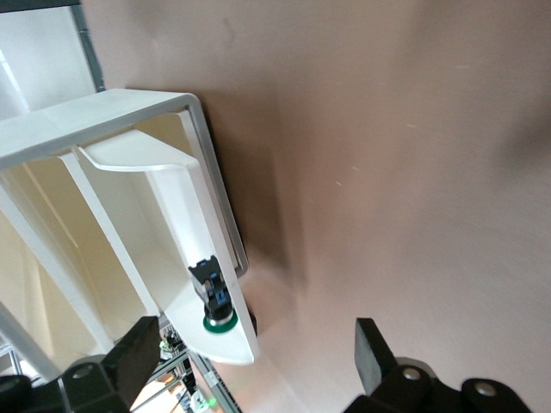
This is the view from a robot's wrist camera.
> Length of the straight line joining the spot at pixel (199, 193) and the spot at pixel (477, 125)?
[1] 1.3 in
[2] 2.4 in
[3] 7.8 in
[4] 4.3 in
3
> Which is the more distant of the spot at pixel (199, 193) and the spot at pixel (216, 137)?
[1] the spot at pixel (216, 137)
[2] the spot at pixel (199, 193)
1
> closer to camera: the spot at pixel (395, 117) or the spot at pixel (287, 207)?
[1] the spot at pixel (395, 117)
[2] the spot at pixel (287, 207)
1
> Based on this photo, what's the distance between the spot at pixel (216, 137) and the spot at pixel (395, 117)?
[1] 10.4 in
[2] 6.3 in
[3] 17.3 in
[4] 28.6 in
1
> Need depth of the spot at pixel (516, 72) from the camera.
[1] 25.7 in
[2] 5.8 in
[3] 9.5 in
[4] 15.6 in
2
